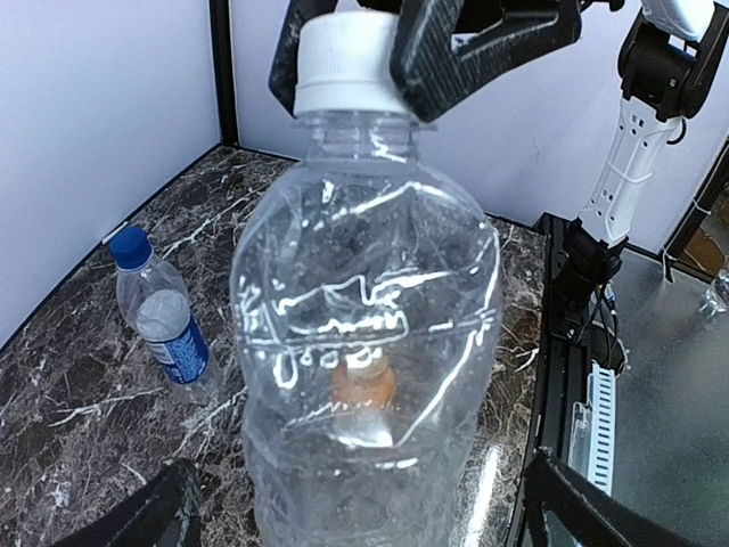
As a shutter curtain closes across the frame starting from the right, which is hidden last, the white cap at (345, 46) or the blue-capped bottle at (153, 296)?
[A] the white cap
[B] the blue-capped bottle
[B] the blue-capped bottle

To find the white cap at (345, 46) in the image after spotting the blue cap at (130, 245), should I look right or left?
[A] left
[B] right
[B] right

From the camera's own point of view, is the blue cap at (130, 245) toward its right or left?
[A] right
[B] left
[B] left

